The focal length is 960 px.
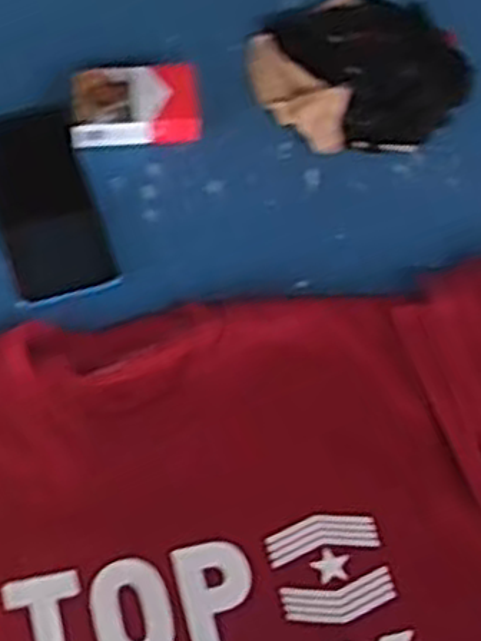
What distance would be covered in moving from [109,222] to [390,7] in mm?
307

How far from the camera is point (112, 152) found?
750 mm

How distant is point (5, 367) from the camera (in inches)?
24.99

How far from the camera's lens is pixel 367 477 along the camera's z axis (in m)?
0.621

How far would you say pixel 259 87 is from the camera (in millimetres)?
793

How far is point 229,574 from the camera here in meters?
0.584

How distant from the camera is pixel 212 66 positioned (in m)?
0.808

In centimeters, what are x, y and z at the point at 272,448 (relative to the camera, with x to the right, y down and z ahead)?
(2.1, 8.4, 62.9)

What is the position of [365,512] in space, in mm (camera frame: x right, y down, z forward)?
(79, 123, 612)

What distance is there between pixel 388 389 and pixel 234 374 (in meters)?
0.103

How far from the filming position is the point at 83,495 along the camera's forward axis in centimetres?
60.0

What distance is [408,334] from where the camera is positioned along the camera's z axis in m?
0.675

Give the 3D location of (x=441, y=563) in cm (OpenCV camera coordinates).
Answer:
(12.4, 15.0, 59.5)

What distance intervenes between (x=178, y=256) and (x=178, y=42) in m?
0.221

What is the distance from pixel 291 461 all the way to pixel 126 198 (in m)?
0.243

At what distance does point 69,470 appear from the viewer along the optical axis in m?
0.607
